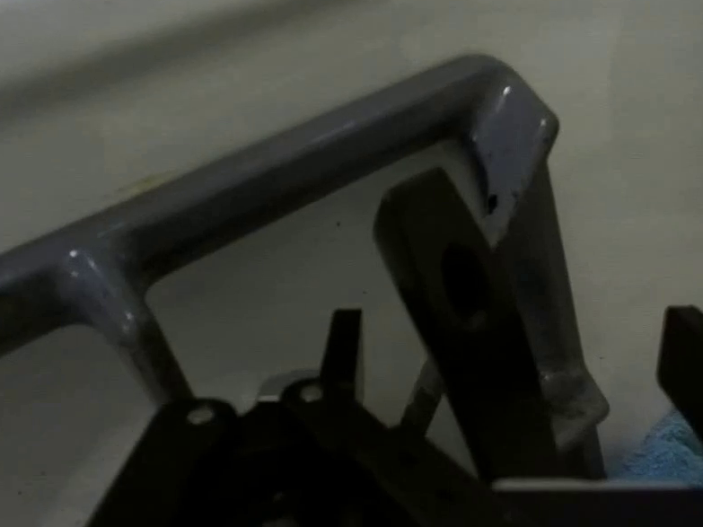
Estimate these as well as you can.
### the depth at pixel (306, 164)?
16.5 centimetres

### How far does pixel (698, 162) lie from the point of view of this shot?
26.2 centimetres

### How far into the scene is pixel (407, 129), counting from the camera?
17.8 centimetres

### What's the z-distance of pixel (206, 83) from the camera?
15.4 centimetres

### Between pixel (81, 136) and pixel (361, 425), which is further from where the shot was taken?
pixel (81, 136)

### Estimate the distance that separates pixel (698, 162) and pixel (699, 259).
4.4 centimetres

